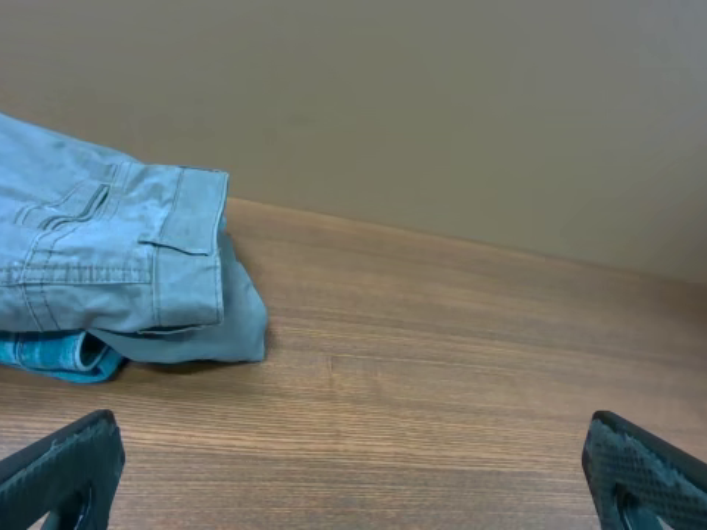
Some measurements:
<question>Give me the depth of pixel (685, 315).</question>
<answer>65.5 centimetres</answer>
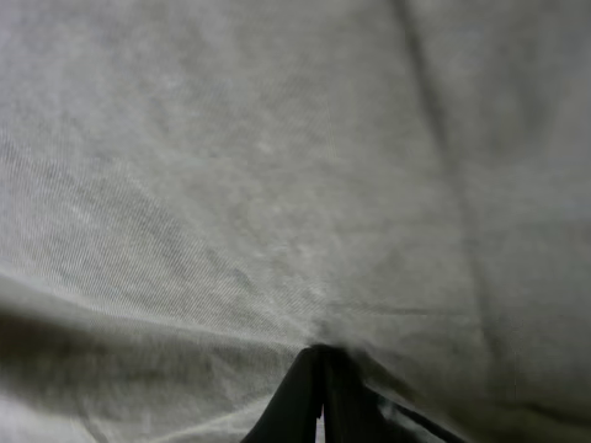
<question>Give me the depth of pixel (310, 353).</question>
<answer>8.6 centimetres</answer>
